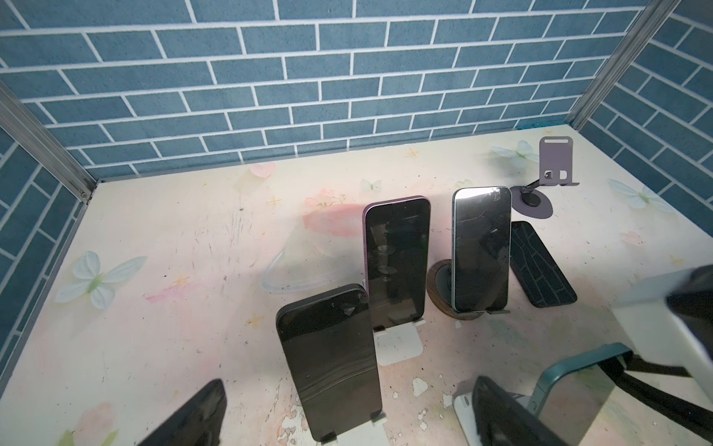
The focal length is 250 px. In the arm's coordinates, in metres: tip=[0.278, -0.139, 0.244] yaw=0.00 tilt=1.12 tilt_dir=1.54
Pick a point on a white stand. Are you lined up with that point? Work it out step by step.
White stand: at (370, 431)
Going straight down, the gripper lands at: (338, 417)
Error right in the image ≈ 0.038 m
Error up in the image ≈ -0.008 m
Image right, in the arm's axes = (cos(yaw), sin(yaw)) = (cos(0.00), sin(0.00)) = (1.000, 0.000)
Image up, in the arm's axes = (-sin(yaw), cos(yaw)) = (0.000, 1.000)
Move = error right * image right + error up * image up = 0.038 * (1.000, 0.000) + (-0.008) * (0.000, 1.000) = (0.038, -0.008) m
Target = tip + move = (0.278, -0.139) + (0.038, -0.008) = (0.316, -0.147) m
Length of the move = sqrt(0.038^2 + (-0.008)^2) = 0.039 m
Lined up (within 0.02 m)? 0.039 >= 0.02, so no
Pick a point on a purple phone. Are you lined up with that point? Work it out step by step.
Purple phone: at (397, 220)
Going straight down, the gripper lands at: (338, 417)
Error right in the image ≈ 0.054 m
Error up in the image ≈ 0.146 m
Image right, in the arm's axes = (cos(yaw), sin(yaw)) = (cos(0.00), sin(0.00)) = (1.000, 0.000)
Image up, in the arm's axes = (-sin(yaw), cos(yaw)) = (0.000, 1.000)
Move = error right * image right + error up * image up = 0.054 * (1.000, 0.000) + 0.146 * (0.000, 1.000) = (0.054, 0.146) m
Target = tip + move = (0.278, -0.139) + (0.054, 0.146) = (0.332, 0.007) m
Length of the move = sqrt(0.054^2 + 0.146^2) = 0.156 m
Lined up (within 0.02 m)? 0.156 >= 0.02, so no
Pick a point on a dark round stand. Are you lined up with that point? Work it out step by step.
Dark round stand: at (439, 273)
Going straight down, the gripper lands at: (338, 417)
Error right in the image ≈ 0.153 m
Error up in the image ≈ 0.175 m
Image right, in the arm's axes = (cos(yaw), sin(yaw)) = (cos(0.00), sin(0.00)) = (1.000, 0.000)
Image up, in the arm's axes = (-sin(yaw), cos(yaw)) = (0.000, 1.000)
Move = error right * image right + error up * image up = 0.153 * (1.000, 0.000) + 0.175 * (0.000, 1.000) = (0.153, 0.175) m
Target = tip + move = (0.278, -0.139) + (0.153, 0.175) = (0.431, 0.036) m
Length of the move = sqrt(0.153^2 + 0.175^2) = 0.232 m
Lined up (within 0.02 m)? 0.232 >= 0.02, so no
